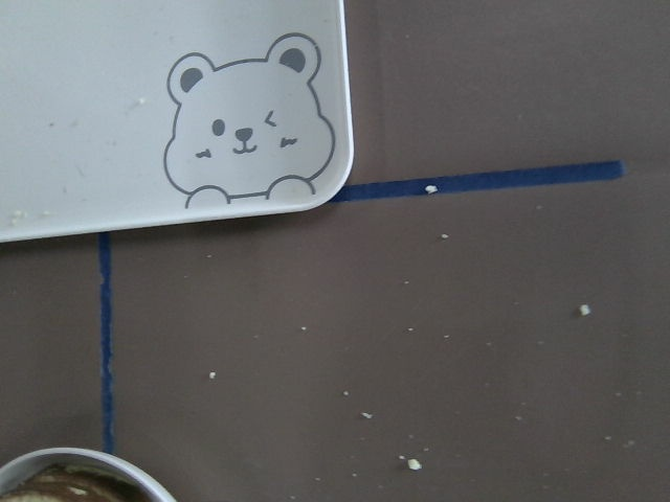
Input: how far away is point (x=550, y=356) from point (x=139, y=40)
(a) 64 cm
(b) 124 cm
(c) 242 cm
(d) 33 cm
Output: (d) 33 cm
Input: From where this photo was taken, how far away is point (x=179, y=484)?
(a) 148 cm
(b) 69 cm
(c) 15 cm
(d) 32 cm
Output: (d) 32 cm
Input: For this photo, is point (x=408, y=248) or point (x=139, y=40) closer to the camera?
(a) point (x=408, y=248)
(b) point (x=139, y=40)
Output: (a) point (x=408, y=248)
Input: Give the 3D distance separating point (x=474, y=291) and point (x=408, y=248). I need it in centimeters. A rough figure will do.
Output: 4 cm.
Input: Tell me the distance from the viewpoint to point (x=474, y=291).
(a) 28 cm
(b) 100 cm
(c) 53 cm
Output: (a) 28 cm
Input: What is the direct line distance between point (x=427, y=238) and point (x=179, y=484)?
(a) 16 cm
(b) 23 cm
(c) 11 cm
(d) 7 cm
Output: (b) 23 cm
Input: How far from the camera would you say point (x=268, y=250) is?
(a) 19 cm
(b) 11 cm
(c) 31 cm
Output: (c) 31 cm
